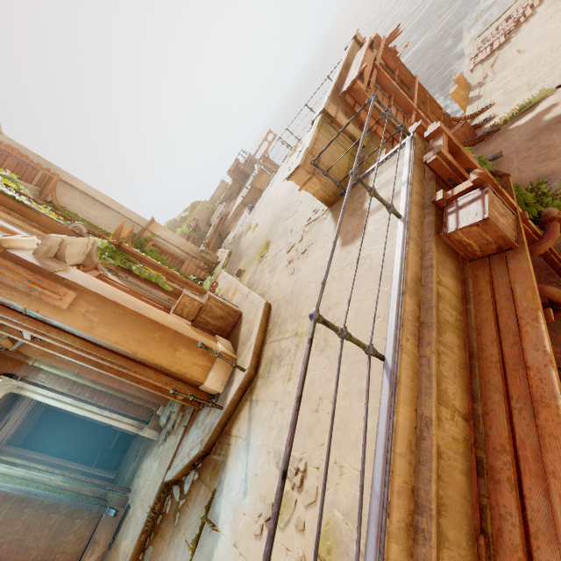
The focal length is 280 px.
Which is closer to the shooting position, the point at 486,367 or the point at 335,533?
the point at 335,533

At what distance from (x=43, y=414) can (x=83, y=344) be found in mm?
11260

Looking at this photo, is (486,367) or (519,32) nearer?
(486,367)

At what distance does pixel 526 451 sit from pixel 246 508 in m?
3.03

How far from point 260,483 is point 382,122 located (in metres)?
8.94

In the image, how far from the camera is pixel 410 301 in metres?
3.13

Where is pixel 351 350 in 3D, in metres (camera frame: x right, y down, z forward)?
(0.85, 0.83, 3.34)

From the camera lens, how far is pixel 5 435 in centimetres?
786

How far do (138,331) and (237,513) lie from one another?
3.30m

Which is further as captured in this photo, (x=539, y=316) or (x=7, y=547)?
(x=7, y=547)

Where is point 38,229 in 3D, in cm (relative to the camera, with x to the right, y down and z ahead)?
(-755, -160, 874)

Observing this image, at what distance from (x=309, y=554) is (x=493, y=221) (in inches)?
151

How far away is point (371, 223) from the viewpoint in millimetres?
4520

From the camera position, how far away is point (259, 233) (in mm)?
11961

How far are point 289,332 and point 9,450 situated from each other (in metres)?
9.05

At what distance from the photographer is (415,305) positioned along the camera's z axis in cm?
315

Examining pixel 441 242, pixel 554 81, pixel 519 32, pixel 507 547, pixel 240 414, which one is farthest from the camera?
pixel 519 32

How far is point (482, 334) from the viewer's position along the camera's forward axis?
321 cm

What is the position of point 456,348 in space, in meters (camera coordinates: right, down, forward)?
(1.96, 0.76, 3.13)

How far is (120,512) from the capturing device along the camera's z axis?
677 centimetres

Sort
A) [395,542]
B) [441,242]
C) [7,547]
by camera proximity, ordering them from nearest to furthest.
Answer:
[395,542]
[441,242]
[7,547]

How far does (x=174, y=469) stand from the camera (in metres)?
5.53

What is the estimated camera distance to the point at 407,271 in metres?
3.29
